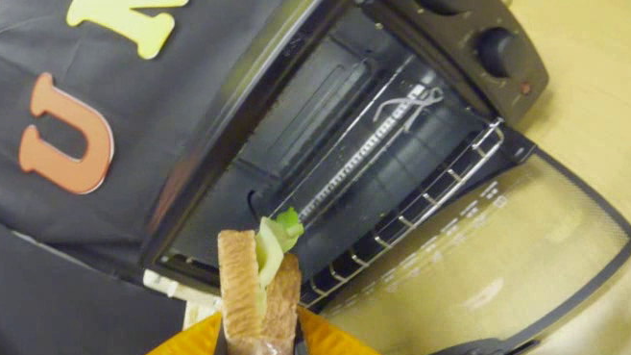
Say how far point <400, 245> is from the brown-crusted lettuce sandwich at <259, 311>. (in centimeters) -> 17.6 centimeters.
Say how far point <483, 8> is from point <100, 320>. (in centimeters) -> 101.5 centimeters.
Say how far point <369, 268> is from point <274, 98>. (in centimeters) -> 19.0 centimeters.
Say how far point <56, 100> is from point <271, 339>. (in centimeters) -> 82.2 centimeters.
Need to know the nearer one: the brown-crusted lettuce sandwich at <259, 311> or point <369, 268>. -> The brown-crusted lettuce sandwich at <259, 311>.
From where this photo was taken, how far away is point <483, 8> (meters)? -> 0.136 meters.
